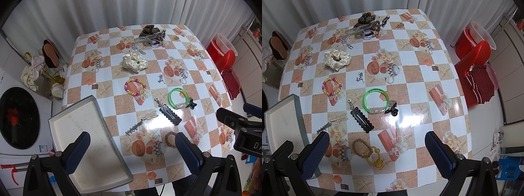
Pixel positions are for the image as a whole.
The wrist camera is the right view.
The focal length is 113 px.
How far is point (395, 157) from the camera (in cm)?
29.0
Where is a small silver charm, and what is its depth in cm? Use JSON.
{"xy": [350, 104], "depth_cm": 33.8}
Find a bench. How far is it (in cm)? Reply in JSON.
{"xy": [416, 77], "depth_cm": 35.3}
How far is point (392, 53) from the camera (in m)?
0.384
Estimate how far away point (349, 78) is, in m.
0.364
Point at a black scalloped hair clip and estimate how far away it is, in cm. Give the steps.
Pixel: (362, 120)
Endpoints: (353, 109), (371, 130)
Apparent span = sqrt((371 - 353)**2 + (130 - 109)**2) = 28 px
Real span ~ 8.2 cm
Depth = focal length * real span / apparent span = 113 * 8.2 / 28 = 33.1 cm
